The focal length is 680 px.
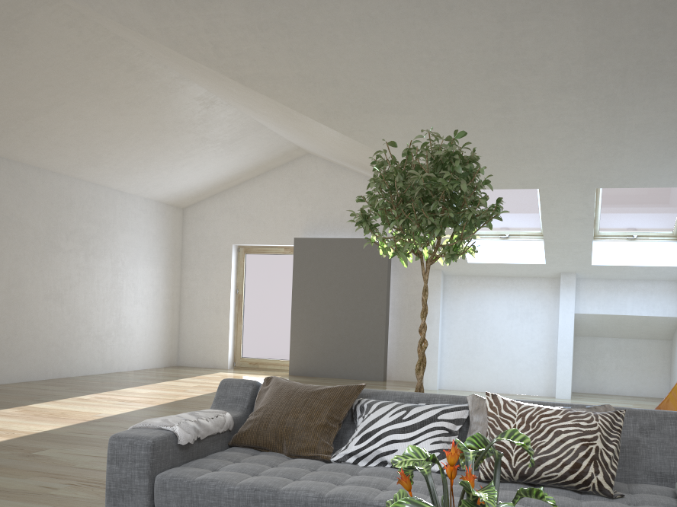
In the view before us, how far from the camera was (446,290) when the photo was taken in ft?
31.8

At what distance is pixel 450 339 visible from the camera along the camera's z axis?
9584mm

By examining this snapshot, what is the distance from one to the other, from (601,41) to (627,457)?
3.78 metres

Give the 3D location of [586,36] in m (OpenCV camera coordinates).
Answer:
(1.94, -1.69, 5.33)

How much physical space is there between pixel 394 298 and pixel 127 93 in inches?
193

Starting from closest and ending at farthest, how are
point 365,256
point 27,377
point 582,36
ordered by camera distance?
point 582,36
point 27,377
point 365,256

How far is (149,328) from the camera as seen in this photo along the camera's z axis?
11348 millimetres

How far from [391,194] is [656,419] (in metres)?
1.64

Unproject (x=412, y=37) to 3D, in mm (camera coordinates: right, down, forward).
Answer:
(610, -1758, 5713)

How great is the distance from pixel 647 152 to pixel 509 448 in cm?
488

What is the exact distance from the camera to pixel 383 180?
3.44m

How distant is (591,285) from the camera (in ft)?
29.5

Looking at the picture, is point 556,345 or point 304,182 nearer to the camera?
point 556,345

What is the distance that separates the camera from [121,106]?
27.7 feet

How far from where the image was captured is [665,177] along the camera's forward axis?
6.71 meters

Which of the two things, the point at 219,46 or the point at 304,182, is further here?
the point at 304,182

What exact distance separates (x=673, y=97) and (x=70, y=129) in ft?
21.9

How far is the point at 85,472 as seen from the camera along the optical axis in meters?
4.21

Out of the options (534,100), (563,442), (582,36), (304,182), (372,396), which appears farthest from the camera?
(304,182)

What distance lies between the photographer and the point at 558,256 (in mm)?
8589

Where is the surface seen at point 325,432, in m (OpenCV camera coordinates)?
(-0.06, 0.79, 2.92)

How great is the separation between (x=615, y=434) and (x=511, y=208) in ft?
20.6

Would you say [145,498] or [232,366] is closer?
[145,498]
